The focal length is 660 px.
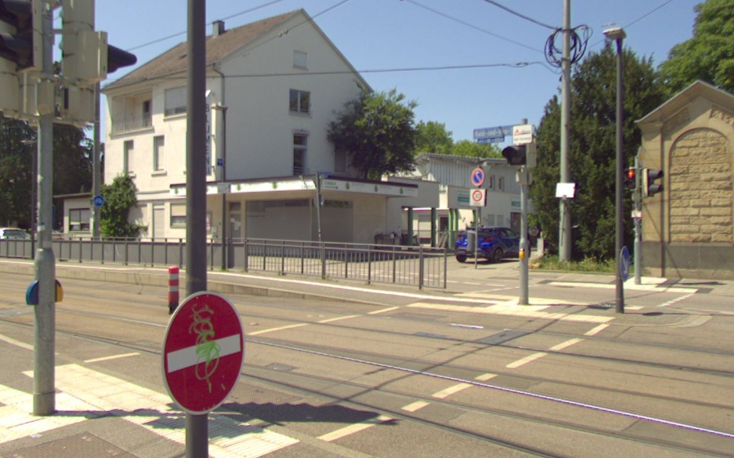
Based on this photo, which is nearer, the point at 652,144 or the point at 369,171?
the point at 652,144

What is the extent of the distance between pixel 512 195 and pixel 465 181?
250 inches

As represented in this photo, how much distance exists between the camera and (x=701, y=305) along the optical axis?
13555mm

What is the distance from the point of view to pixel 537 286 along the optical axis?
18514 millimetres

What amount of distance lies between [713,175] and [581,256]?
473cm

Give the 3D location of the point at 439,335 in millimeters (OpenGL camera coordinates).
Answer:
(987, -1472, -9526)

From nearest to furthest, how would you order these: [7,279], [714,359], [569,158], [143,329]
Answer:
1. [714,359]
2. [143,329]
3. [7,279]
4. [569,158]

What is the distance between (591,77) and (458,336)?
16700 mm

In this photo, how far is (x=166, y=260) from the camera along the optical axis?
66.0ft

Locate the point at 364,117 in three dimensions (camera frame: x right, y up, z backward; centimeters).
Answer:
(-22, 630, -3844)

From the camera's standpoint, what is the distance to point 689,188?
19.6 meters

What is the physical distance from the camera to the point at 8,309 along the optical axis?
11.7 m

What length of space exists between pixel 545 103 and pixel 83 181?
45.8 metres

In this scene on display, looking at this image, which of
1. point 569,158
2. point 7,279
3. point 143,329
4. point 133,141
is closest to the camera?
point 143,329

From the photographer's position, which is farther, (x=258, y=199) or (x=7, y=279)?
(x=258, y=199)

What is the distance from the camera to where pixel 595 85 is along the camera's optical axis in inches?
895

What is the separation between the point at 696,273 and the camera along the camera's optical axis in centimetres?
1944

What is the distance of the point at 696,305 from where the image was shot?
13601mm

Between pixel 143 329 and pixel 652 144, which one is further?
pixel 652 144

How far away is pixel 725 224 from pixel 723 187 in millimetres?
979

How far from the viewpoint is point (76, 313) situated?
11382 millimetres

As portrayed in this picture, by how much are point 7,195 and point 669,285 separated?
5191 centimetres

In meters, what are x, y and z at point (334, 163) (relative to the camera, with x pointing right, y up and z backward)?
(-2.09, 3.90, -40.23)
